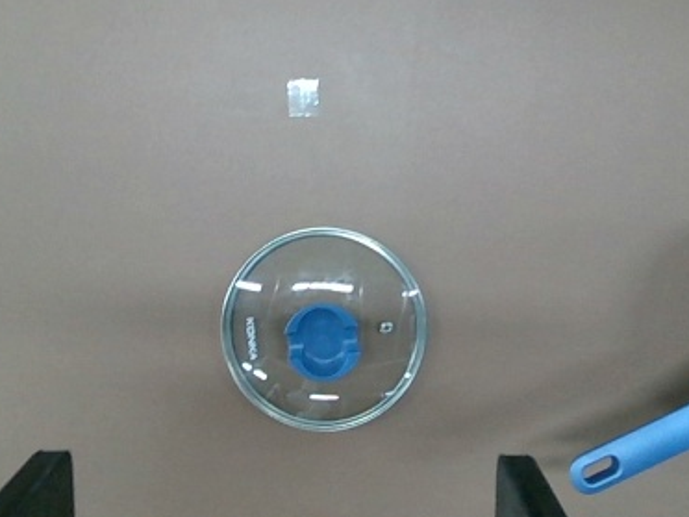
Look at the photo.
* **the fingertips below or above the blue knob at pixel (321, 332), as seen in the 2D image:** below
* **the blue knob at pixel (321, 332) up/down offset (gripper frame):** down by 8.1cm
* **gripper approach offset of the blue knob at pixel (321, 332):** 40.3cm
